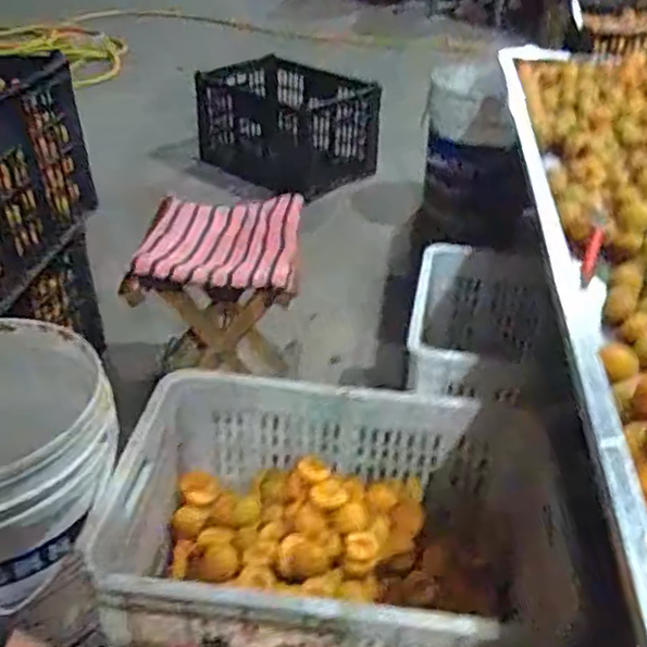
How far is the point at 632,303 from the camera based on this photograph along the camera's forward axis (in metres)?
0.923

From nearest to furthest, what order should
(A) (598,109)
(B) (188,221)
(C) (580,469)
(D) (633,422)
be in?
1. (D) (633,422)
2. (C) (580,469)
3. (B) (188,221)
4. (A) (598,109)

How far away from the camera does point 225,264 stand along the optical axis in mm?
1144

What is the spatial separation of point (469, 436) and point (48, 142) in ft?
2.897

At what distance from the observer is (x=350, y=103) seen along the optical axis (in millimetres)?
2135

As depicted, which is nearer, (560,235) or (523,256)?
(560,235)

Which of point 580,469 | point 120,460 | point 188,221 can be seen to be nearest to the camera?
point 120,460

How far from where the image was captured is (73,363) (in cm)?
91.8

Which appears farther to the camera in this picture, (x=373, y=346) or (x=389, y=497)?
(x=373, y=346)

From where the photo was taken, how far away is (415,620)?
0.704 meters

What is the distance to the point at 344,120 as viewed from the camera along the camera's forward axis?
2169 millimetres

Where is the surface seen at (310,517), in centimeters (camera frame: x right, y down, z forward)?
(-1.8, 26.7, 98.9)

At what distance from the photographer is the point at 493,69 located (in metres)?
1.773

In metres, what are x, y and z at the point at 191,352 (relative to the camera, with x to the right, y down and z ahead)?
(-0.263, 0.059, 1.439)

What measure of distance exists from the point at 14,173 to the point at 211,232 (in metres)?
0.329

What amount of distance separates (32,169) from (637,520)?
42.32 inches

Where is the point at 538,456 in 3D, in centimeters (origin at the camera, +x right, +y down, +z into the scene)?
(31.2, 19.2, 103.7)

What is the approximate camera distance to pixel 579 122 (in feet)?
4.767

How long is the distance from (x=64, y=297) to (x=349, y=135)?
1107 mm

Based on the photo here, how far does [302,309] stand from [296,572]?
769 millimetres

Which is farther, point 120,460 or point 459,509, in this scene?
point 459,509

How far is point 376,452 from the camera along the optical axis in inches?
41.22

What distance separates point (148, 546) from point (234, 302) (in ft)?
1.709
